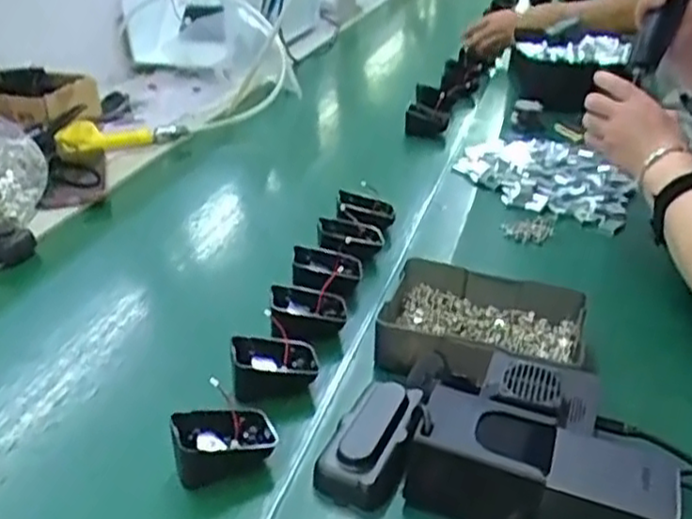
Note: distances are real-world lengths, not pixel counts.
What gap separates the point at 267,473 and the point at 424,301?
22.1 centimetres

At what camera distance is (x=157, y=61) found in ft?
4.802

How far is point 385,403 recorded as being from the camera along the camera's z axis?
0.529 metres

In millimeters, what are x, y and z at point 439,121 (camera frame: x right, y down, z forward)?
(143, -211, 1114)

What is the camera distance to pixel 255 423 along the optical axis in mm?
524

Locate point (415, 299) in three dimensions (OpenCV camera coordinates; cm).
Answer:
(6.3, 3.6, 66.0)

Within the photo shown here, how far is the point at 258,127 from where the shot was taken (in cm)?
133.5

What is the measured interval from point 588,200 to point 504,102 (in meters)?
0.343

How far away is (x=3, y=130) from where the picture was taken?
0.900 m

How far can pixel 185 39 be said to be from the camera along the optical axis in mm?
1495

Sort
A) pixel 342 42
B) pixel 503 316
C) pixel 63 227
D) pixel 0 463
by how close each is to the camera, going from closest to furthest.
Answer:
pixel 0 463
pixel 503 316
pixel 63 227
pixel 342 42

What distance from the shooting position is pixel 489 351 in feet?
1.828

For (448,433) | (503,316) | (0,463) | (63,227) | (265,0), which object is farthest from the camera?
(265,0)

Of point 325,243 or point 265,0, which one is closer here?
point 325,243

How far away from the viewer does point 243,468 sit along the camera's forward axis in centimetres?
51.6

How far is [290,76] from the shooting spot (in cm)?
134.2

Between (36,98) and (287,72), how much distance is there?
450 millimetres

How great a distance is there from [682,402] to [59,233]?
2.209 feet

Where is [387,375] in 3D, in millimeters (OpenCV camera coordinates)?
(34, 94, 590)

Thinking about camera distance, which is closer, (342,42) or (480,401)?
(480,401)

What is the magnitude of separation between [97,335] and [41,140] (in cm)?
50.6

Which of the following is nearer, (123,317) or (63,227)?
(123,317)

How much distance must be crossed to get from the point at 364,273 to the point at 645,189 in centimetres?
28.6
